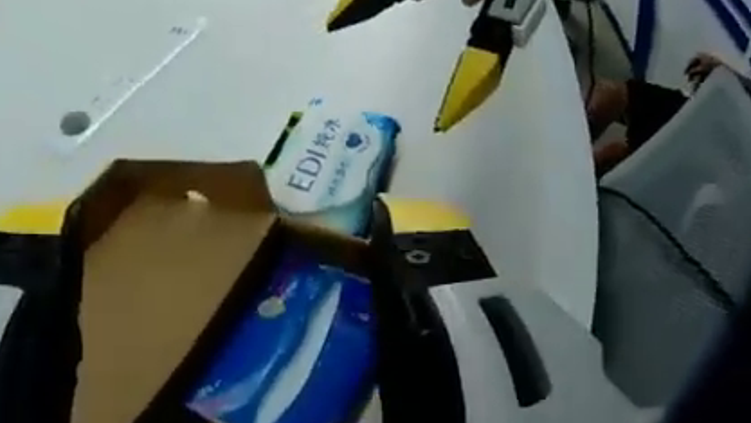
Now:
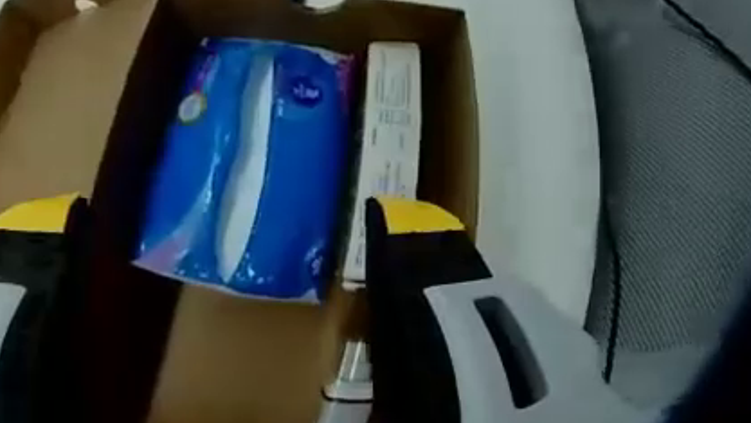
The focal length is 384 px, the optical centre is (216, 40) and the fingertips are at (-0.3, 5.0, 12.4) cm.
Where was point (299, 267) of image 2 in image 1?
out of view
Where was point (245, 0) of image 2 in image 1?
[337, 243]
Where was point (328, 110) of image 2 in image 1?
[372, 330]
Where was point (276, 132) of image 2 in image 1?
[330, 339]
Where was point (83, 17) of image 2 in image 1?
[193, 207]
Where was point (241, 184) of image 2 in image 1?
[293, 371]
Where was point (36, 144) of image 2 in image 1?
[126, 297]
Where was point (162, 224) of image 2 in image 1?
[221, 384]
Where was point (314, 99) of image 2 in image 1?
[364, 322]
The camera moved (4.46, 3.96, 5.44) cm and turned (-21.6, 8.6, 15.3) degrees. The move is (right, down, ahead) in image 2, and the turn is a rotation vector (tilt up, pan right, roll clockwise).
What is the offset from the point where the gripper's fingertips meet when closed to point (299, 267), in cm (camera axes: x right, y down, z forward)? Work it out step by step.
In image 1: out of view, so can't triangulate
Depth by eye ≈ 14.5 cm
Right of the camera ≈ 3.7 cm
Down from the camera ≈ 10.0 cm
Offset = (right, down, depth) - fingertips = (3.7, 10.0, 14.5) - (-0.3, 5.0, 12.4) = (4.0, 5.0, 2.1) cm
Would the fingertips close on that exact spot? no
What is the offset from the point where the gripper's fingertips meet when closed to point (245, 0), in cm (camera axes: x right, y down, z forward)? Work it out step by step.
In image 1: (337, 243)
Lens distortion: too large to triangulate
Depth by eye ≈ 18.4 cm
Right of the camera = (x - centre x) · depth / focal length = (245 - 216) · 18.4 / 384 = 1.4 cm
Down from the camera = (y - centre y) · depth / focal length = (0 - 40) · 18.4 / 384 = -1.9 cm
Offset = (right, down, depth) - fingertips = (1.4, -1.9, 18.4) - (-0.3, 5.0, 12.4) = (1.7, -6.9, 6.0) cm
Would the fingertips close on that exact spot? no
